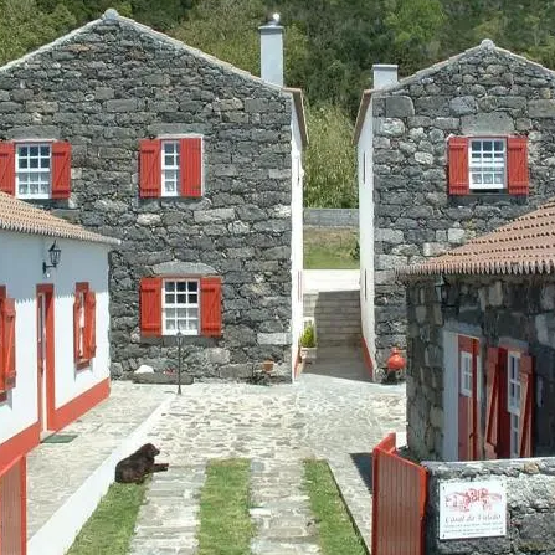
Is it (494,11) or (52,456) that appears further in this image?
(494,11)

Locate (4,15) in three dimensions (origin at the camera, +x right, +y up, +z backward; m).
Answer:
(-11.93, 11.44, -43.57)

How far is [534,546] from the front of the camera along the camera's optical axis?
19.2ft

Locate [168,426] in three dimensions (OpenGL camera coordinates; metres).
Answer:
(-1.63, -2.22, -15.03)

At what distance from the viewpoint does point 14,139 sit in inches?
761

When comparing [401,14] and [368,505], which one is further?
[401,14]

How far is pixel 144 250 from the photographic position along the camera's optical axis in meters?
19.4

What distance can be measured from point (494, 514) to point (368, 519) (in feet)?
14.5

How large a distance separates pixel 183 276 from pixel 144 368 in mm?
1929

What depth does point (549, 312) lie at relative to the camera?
7050mm

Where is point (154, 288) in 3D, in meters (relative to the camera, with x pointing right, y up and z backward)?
(-2.37, -0.21, -19.34)

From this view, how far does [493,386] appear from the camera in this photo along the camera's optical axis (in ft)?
27.2

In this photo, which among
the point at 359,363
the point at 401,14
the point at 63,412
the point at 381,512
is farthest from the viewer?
the point at 401,14

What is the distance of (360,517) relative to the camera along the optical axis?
1010 centimetres

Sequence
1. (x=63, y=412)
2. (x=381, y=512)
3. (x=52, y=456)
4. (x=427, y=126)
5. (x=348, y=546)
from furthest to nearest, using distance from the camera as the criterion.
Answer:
(x=427, y=126)
(x=63, y=412)
(x=52, y=456)
(x=348, y=546)
(x=381, y=512)

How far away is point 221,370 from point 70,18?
3653 centimetres

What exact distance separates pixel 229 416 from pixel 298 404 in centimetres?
170

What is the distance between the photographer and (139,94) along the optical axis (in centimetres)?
1922

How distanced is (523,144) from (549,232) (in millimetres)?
10611

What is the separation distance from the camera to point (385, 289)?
19130 mm

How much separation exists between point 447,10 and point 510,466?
72.5 meters

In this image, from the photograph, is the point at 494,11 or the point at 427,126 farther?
the point at 494,11

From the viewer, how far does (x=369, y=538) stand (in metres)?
9.36
